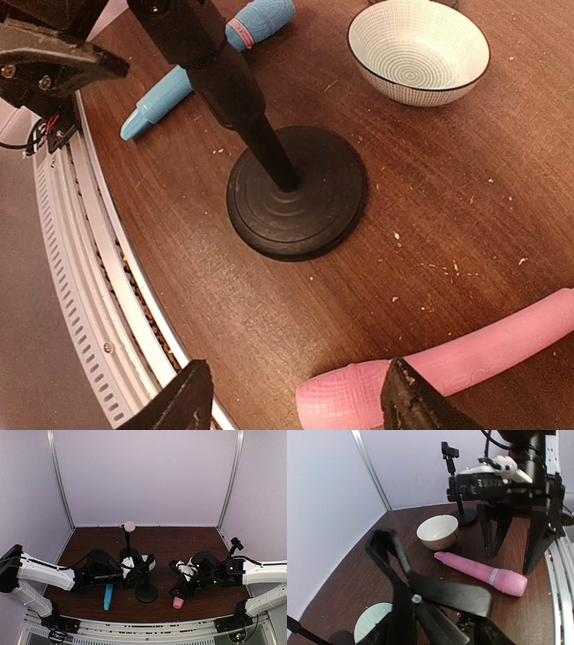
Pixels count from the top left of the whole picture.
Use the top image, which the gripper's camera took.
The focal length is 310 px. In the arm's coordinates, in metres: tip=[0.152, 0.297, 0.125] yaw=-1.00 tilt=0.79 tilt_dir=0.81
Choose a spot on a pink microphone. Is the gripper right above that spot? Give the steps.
Pink microphone: at (466, 354)
Going straight down, the gripper lands at: (336, 345)
Gap right in the image ≈ 0.083 m
Gap up in the image ≈ -0.011 m
Image right, in the arm's axes = (cos(yaw), sin(yaw)) = (cos(-1.00), sin(-1.00)) = (0.540, -0.841)
Image up, in the arm's axes = (-sin(yaw), cos(yaw)) = (0.841, 0.540)
Move = gap right * image right + gap up * image up = 0.083 * (0.540, -0.841) + (-0.011) * (0.841, 0.540) = (0.036, -0.076) m
New position = tip + move = (0.152, 0.297) + (0.036, -0.076) = (0.188, 0.221) m
Length of the move = sqrt(0.036^2 + (-0.076)^2) = 0.084 m
Lined up (within 0.02 m)? 0.084 >= 0.02, so no
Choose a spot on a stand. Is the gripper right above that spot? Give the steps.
Stand: at (296, 192)
Going straight down, the gripper lands at: (336, 345)
Gap right in the image ≈ -0.022 m
Gap up in the image ≈ 0.110 m
Image right, in the arm's axes = (cos(yaw), sin(yaw)) = (cos(-1.00), sin(-1.00)) = (0.540, -0.841)
Image up, in the arm's axes = (-sin(yaw), cos(yaw)) = (0.841, 0.540)
Move = gap right * image right + gap up * image up = -0.022 * (0.540, -0.841) + 0.110 * (0.841, 0.540) = (0.081, 0.078) m
New position = tip + move = (0.152, 0.297) + (0.081, 0.078) = (0.233, 0.375) m
Length of the move = sqrt(0.081^2 + 0.078^2) = 0.112 m
Lined up (within 0.02 m)? 0.112 >= 0.02, so no
